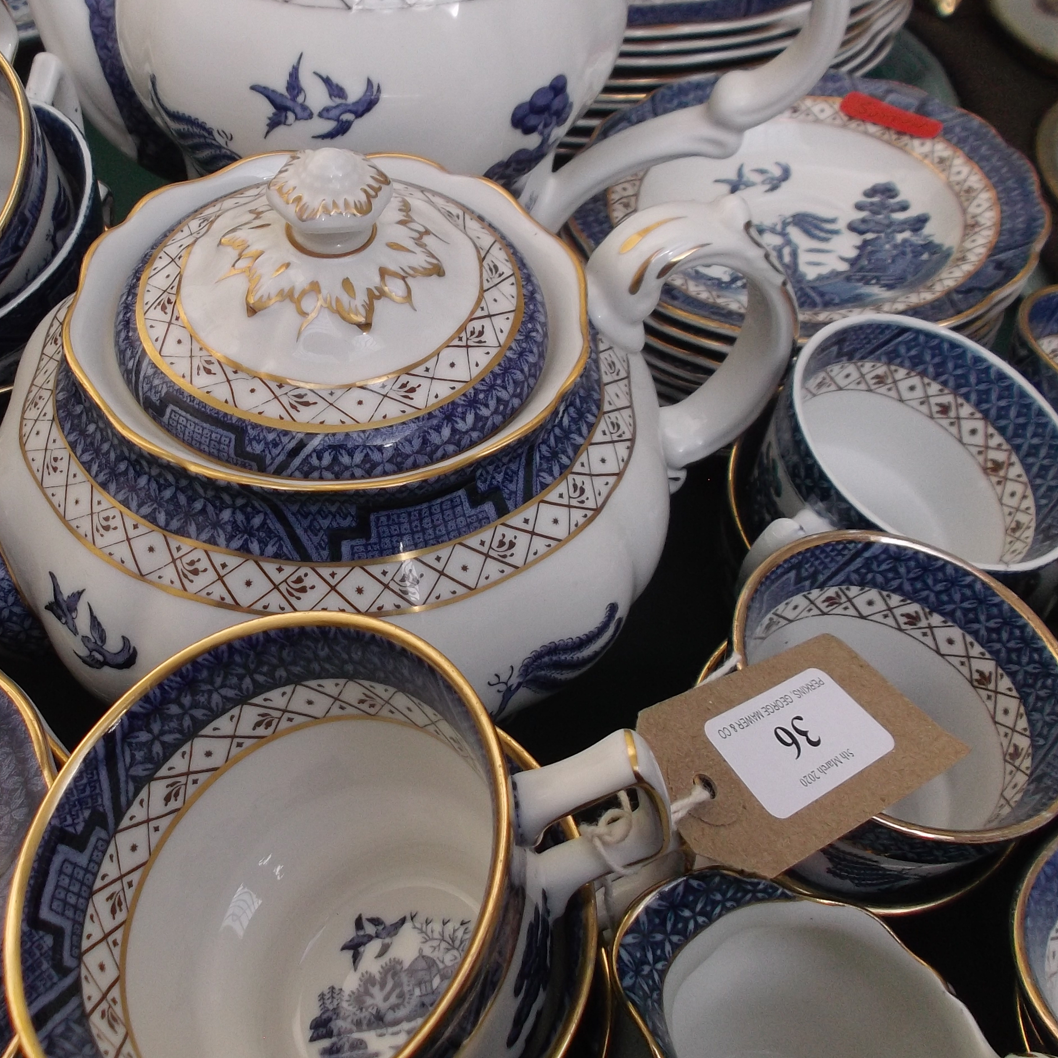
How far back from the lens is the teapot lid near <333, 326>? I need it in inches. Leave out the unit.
11.3
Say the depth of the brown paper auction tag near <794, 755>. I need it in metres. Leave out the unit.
0.281
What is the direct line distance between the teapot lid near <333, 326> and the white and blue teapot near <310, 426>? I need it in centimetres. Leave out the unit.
2.4
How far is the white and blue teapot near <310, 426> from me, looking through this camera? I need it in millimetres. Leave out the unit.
278
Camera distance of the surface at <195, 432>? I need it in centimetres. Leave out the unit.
28.6
